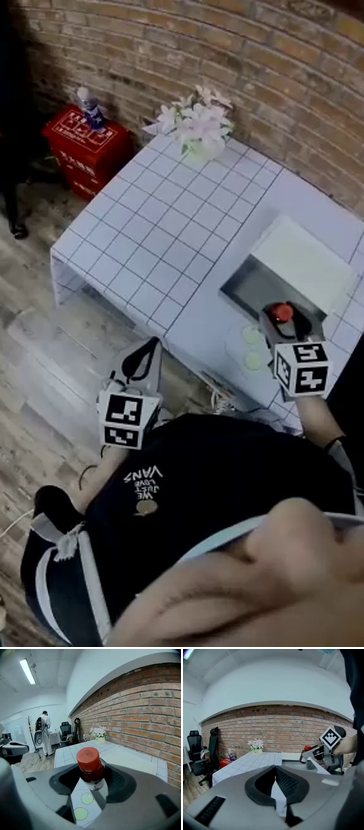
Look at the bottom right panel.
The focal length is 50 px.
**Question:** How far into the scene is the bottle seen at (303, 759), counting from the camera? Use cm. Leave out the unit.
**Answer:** 25.6

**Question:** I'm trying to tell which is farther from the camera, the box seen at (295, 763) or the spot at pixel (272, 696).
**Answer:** spot at pixel (272, 696)

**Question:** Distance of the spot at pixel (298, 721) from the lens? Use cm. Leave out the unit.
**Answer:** 69.2

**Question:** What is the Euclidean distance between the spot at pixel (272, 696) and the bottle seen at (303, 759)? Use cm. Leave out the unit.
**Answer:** 74.2

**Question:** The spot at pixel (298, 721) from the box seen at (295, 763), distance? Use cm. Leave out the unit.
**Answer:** 56.6

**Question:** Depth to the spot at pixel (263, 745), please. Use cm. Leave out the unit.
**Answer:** 76.5

